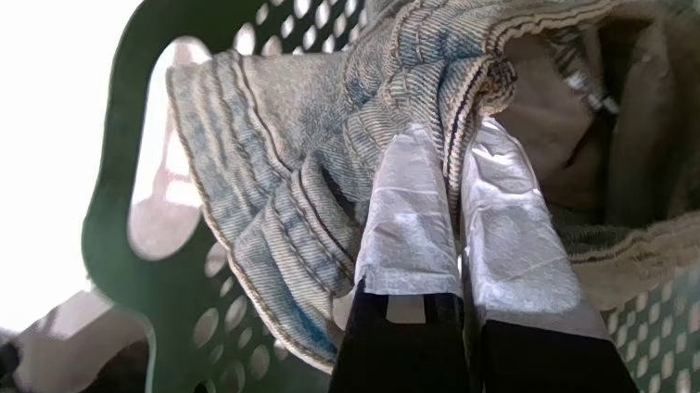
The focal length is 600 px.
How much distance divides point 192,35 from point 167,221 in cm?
36.4

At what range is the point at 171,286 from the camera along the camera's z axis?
319 millimetres

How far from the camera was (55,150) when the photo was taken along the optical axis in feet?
2.219

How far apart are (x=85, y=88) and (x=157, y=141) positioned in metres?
0.106

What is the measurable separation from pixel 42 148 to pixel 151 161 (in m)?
0.139

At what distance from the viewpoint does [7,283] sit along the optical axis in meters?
0.703

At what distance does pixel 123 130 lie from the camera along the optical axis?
0.958 ft

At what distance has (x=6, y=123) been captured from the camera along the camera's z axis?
694 millimetres

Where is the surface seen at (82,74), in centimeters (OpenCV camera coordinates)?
(-28.7, -13.3, 66.1)

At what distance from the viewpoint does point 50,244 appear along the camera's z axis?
2.241 ft

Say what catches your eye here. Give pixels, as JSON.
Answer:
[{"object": "jeans", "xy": [284, 139]}]

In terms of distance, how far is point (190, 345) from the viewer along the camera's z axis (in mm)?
327

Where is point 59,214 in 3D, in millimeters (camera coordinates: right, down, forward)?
(-315, 18, 678)

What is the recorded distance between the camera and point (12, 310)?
70.2 cm
